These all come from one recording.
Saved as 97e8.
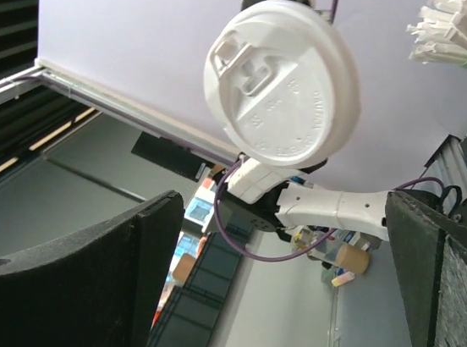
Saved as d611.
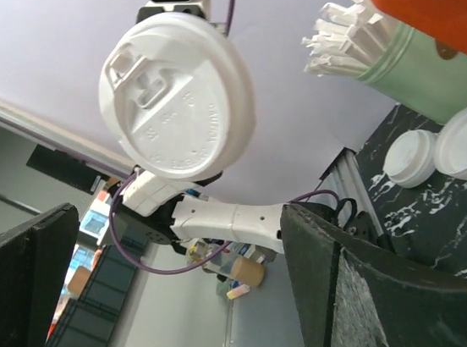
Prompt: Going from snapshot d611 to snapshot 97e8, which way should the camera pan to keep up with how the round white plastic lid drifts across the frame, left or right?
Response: Right.

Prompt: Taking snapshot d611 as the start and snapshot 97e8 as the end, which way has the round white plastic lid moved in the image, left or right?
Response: Right.

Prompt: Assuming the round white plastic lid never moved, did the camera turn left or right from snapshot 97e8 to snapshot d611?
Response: Right.

